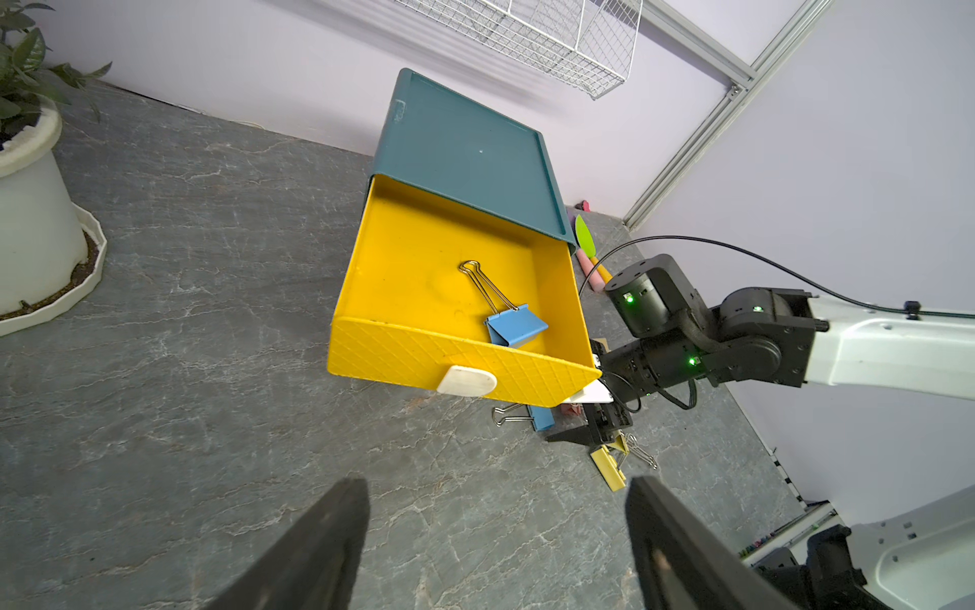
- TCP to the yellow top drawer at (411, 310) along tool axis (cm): 17.6
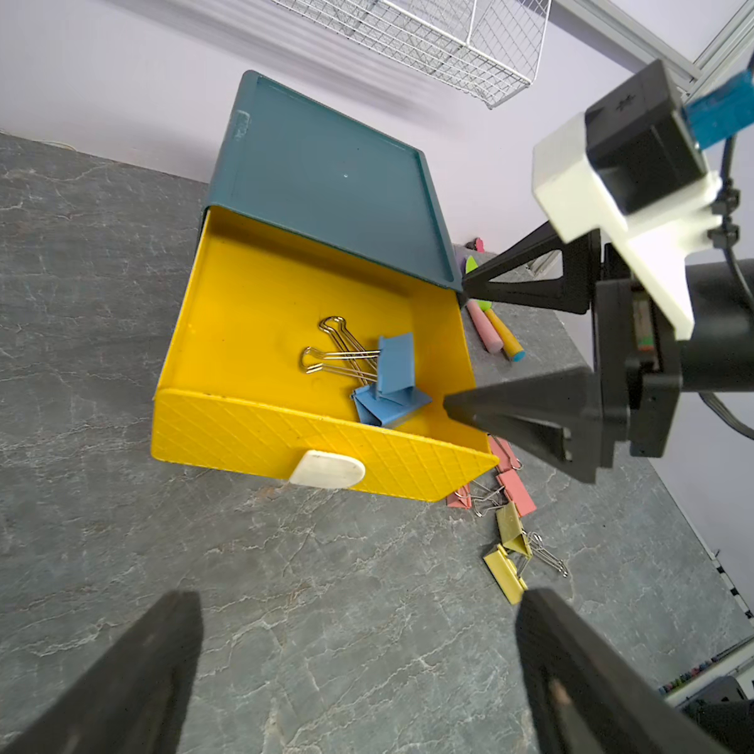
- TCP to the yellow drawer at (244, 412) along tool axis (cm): 10.1
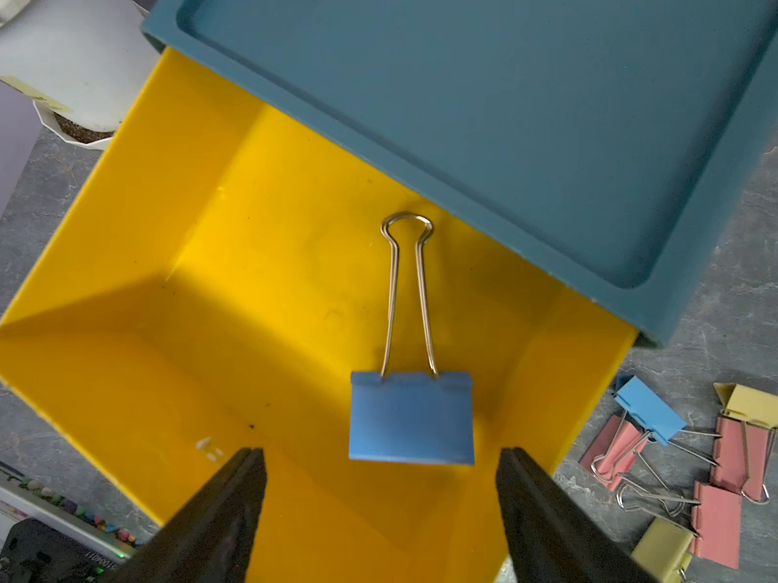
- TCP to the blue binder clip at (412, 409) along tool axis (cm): 3.8
